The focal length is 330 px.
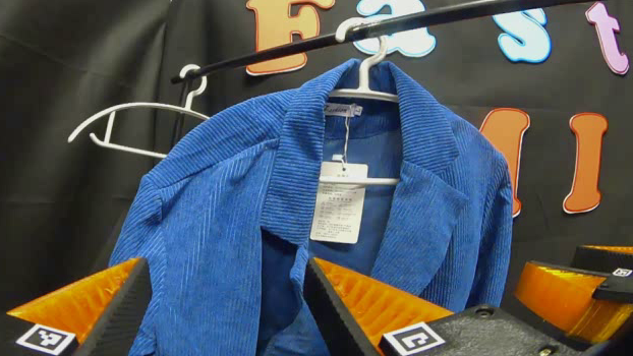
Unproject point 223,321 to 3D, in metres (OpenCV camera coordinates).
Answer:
(-0.072, 0.154, 0.265)

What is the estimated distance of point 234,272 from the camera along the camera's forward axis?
0.277 metres

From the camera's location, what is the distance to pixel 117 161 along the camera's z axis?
0.783 m

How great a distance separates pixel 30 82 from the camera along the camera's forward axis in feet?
1.448

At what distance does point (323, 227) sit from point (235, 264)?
0.343 feet

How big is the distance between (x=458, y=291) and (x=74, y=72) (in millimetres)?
855

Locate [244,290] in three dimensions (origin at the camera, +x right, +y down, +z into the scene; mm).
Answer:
(-57, 118, 277)

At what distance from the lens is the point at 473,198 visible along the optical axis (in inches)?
11.58

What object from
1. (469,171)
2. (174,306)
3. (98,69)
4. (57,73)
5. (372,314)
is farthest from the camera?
(98,69)

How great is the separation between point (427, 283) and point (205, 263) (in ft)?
0.636

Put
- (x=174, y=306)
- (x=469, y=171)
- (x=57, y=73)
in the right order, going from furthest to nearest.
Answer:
(x=57, y=73), (x=469, y=171), (x=174, y=306)

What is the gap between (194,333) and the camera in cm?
24.7

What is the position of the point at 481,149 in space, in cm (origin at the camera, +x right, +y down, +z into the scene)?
(17.7, -2.3, 31.4)

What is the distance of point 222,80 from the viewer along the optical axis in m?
0.864

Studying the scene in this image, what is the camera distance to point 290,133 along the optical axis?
29.1cm

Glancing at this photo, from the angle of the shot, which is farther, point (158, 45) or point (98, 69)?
point (158, 45)

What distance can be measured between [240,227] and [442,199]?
181 millimetres

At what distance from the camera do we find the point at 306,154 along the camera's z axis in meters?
0.294

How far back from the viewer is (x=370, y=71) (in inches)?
12.85

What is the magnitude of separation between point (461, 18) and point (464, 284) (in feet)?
0.911

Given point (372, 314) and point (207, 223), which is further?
point (207, 223)

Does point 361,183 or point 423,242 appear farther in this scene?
point 361,183

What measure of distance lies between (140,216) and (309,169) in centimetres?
15.8
